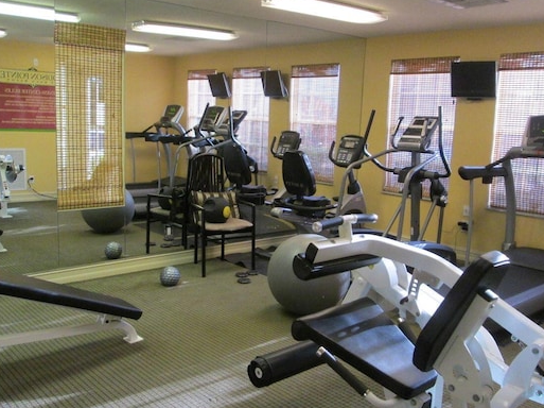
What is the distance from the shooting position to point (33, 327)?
134 inches

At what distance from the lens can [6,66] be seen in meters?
4.13

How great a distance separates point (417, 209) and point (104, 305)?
9.90 feet

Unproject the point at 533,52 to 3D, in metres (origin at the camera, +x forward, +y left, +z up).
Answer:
(4.81, -2.34, 1.35)

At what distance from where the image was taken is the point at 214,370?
9.56 feet

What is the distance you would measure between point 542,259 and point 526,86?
1.60 metres

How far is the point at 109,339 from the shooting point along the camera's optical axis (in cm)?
328

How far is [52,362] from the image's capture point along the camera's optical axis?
2.94 meters

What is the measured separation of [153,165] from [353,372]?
278 centimetres

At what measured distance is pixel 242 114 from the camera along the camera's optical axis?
17.7 ft

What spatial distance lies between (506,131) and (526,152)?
97 centimetres

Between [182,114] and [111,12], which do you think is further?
[182,114]

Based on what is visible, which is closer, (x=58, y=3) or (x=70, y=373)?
(x=70, y=373)

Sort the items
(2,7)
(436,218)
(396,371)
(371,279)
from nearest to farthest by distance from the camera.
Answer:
1. (396,371)
2. (371,279)
3. (2,7)
4. (436,218)

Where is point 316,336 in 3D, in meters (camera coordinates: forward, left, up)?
(2.00, -0.17, -0.49)

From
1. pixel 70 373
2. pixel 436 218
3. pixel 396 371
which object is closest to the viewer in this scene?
pixel 396 371

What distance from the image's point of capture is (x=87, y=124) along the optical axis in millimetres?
4246

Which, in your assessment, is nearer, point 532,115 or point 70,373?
point 70,373

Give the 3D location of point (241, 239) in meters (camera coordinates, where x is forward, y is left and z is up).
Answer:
(5.46, 0.31, -0.36)

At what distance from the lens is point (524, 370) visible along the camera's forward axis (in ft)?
6.10

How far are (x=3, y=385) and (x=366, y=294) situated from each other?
1.87m

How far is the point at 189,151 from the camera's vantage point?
5.15 meters

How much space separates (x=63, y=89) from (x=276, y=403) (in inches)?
113
